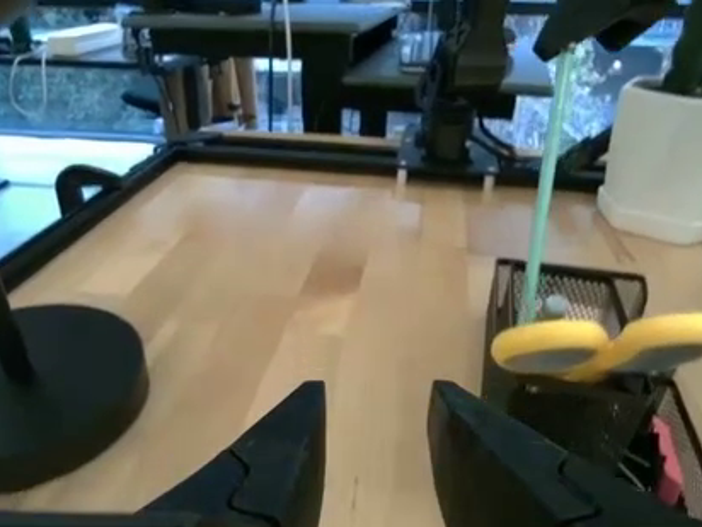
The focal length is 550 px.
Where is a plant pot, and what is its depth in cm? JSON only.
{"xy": [687, 138], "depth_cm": 50.7}
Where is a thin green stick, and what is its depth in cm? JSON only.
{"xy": [561, 92], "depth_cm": 27.8}
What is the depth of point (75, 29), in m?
1.93
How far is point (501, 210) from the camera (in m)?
0.63
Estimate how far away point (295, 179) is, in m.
0.71
